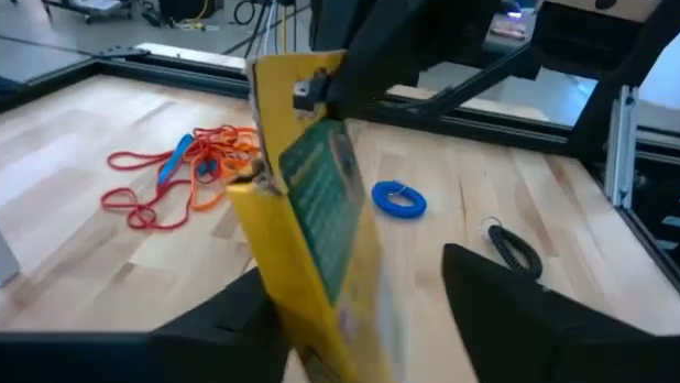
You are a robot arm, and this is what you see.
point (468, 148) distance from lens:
48 cm
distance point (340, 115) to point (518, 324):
7 cm
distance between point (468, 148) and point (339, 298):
45 cm
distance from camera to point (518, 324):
7 cm
